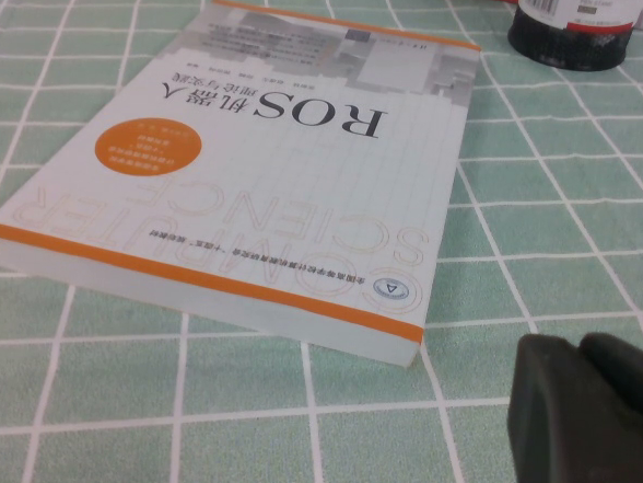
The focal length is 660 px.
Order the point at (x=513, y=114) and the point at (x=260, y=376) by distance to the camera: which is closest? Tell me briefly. It's the point at (x=260, y=376).
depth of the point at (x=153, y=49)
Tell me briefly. Depth: 44.9 centimetres.
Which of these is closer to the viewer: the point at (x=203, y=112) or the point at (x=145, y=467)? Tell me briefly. The nearer one is the point at (x=145, y=467).
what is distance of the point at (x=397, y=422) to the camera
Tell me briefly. It's 24.3 centimetres away.
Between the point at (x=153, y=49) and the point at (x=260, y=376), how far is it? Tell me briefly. That's roughly 28.0 centimetres.
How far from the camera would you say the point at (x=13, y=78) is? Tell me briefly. I'd estimate 41.2 centimetres.
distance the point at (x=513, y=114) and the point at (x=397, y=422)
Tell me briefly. approx 24.0 centimetres
